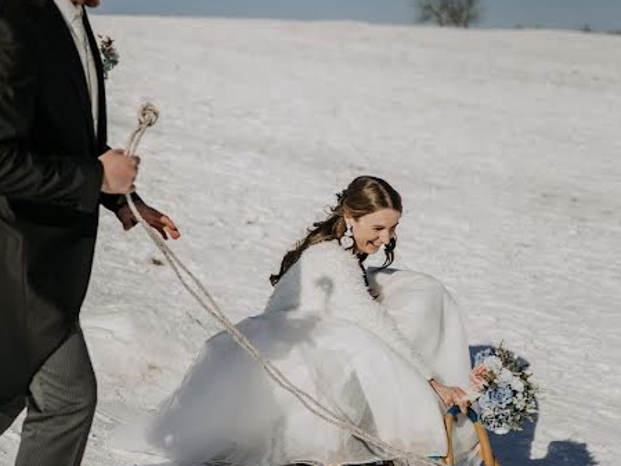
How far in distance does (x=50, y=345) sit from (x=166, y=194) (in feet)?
35.1

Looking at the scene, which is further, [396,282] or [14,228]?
[396,282]

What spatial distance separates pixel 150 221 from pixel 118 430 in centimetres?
290

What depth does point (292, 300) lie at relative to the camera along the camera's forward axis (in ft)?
20.8

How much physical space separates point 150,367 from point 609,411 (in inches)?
154

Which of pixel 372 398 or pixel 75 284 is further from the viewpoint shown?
pixel 372 398

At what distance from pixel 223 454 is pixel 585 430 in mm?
3953

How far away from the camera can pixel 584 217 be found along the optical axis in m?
15.5

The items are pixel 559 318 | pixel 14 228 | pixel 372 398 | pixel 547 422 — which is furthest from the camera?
pixel 559 318

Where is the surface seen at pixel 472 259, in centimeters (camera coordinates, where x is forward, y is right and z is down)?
(1341, 184, 30)

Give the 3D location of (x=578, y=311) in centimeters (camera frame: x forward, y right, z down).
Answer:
(1201, 271, 80)

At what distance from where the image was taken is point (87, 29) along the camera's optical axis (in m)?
3.88

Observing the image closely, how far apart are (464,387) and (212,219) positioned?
7323mm

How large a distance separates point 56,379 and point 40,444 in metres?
0.22

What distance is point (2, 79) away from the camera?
3.51 meters

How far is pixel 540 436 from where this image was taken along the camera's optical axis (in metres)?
8.96

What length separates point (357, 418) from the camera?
234 inches

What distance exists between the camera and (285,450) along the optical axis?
603 cm

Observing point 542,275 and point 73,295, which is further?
point 542,275

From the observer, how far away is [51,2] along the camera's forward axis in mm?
3687

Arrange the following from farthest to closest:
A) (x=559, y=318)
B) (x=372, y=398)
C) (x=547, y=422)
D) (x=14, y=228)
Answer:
(x=559, y=318) → (x=547, y=422) → (x=372, y=398) → (x=14, y=228)

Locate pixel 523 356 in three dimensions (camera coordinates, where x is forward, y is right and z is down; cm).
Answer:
(1075, 194, 112)

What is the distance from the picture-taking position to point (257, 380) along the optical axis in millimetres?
6139
